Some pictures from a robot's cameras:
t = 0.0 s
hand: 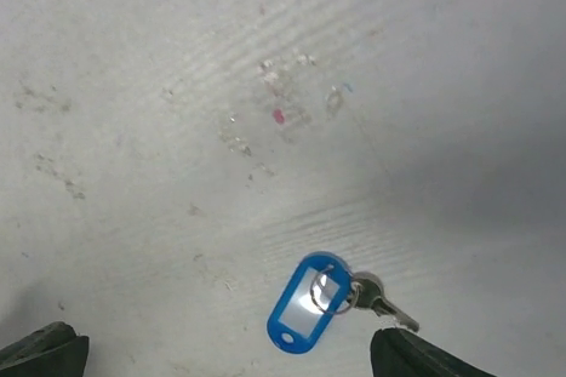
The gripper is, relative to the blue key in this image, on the left.
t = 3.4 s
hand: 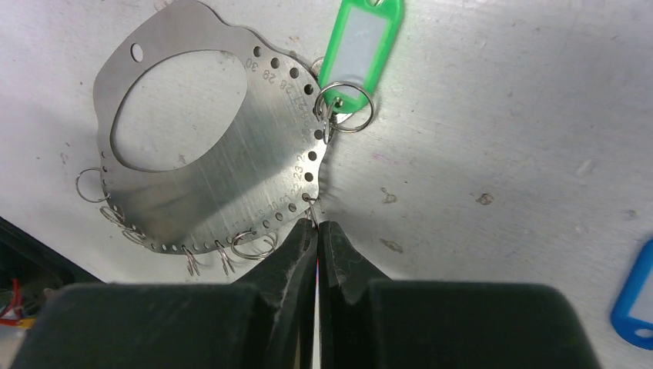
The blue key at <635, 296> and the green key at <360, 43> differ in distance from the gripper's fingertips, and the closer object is the green key.
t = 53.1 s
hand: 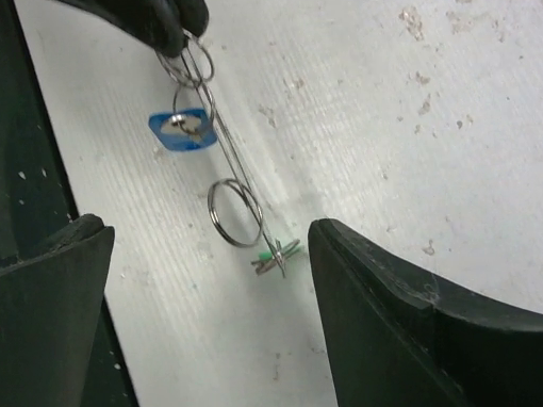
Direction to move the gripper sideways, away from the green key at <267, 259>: left.
